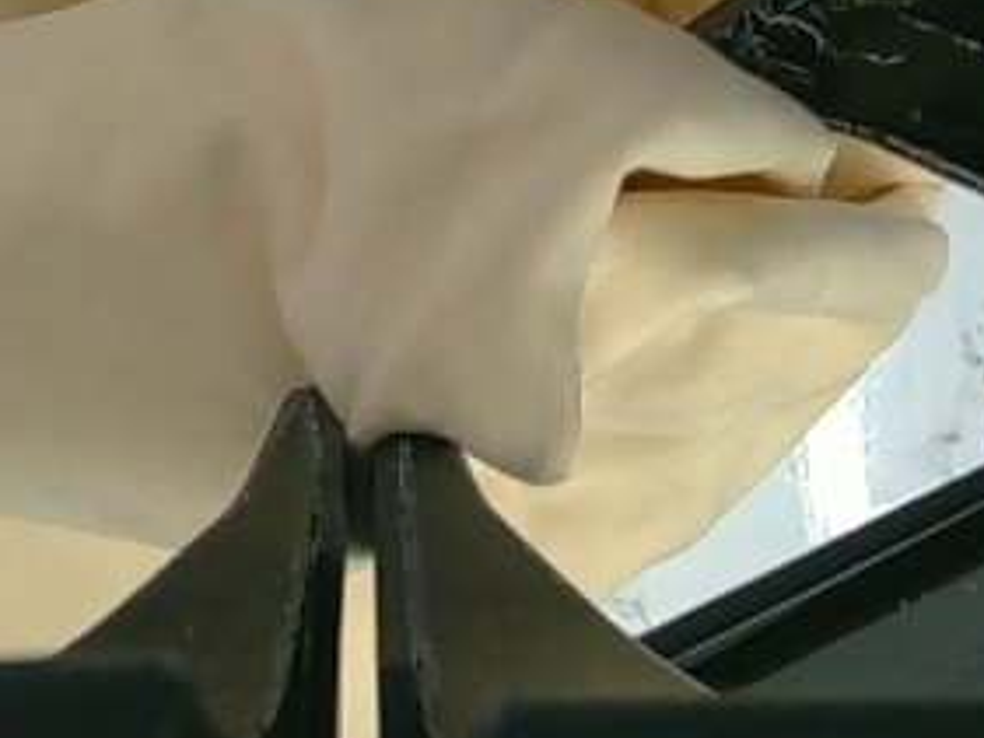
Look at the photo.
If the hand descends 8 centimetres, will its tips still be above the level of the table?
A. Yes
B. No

A. Yes

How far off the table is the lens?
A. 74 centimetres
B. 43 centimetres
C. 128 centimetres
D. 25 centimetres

D. 25 centimetres

